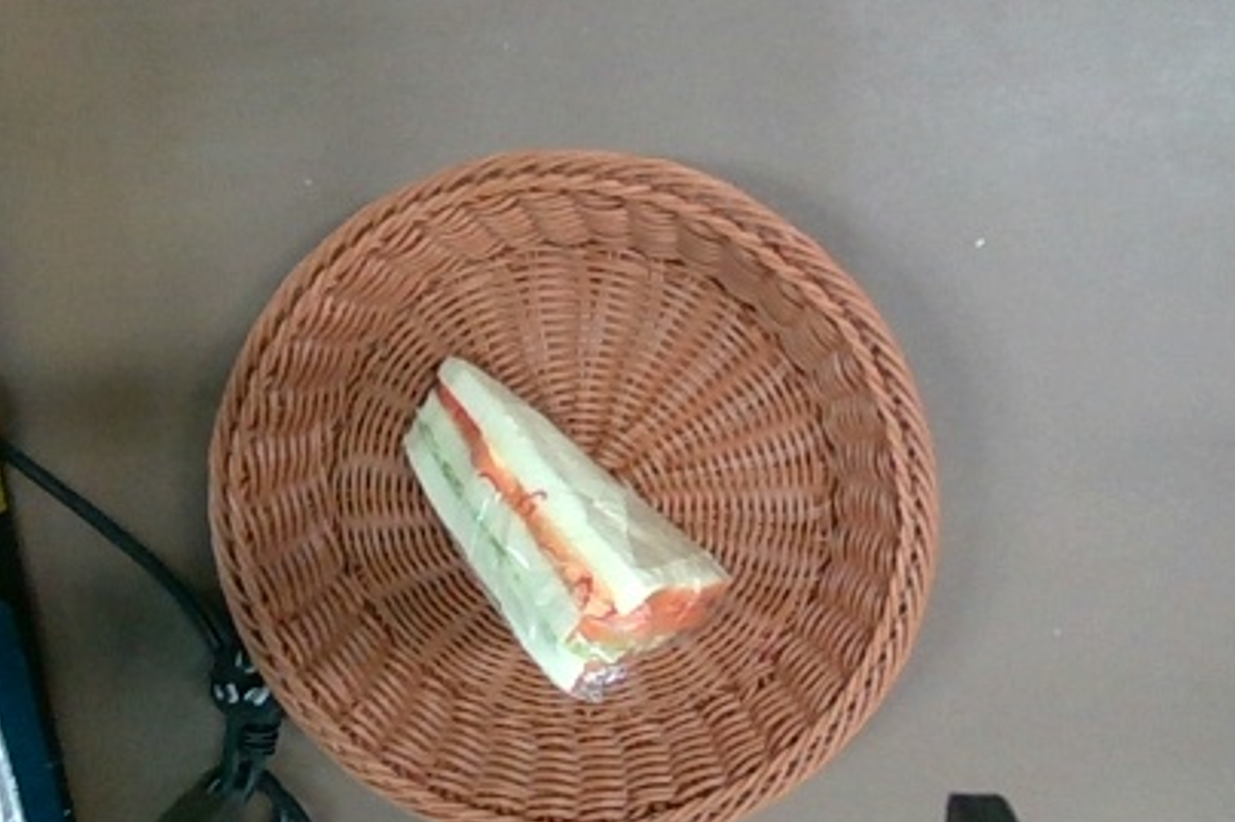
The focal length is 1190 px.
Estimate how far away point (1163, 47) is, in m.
0.481
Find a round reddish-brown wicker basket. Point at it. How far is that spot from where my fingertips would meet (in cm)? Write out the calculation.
Where the fingertips would meet: at (604, 814), depth ≈ 16.3 cm
Round reddish-brown wicker basket: at (640, 297), depth ≈ 49.2 cm
Forward = object depth - fingertip depth = 49.2 - 16.3 = 32.9 cm
Right of the fingertips ≈ -1.0 cm
Down from the fingertips ≈ -10.9 cm
Distance = √(forward² + right² + down²) = √(32.9² + (-1.0)² + (-10.9)²) = 34.7 cm
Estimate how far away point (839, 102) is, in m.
0.489
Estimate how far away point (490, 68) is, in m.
0.489
